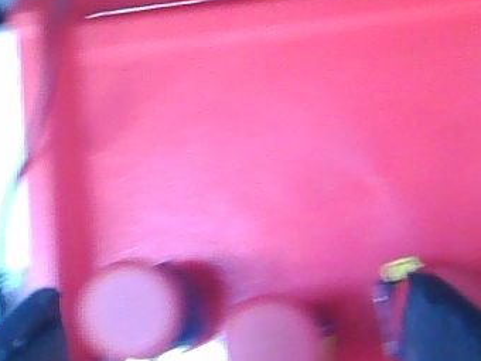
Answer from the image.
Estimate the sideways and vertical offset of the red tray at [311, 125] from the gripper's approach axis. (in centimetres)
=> right: 3.7 cm, down: 4.1 cm
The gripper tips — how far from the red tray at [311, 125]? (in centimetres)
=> roughly 23.4 cm
